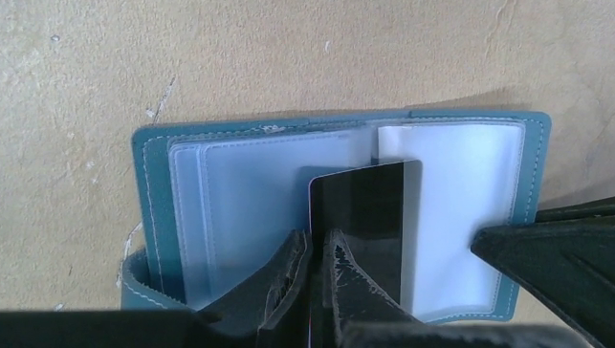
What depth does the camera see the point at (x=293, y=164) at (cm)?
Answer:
14.9 cm
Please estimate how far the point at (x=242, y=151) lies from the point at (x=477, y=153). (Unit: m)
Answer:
0.096 m
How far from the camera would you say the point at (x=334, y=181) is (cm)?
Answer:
15.0 cm
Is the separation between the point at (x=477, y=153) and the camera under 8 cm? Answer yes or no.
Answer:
no
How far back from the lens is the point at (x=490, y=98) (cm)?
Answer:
17.0 cm
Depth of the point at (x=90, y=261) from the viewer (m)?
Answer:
0.143 m
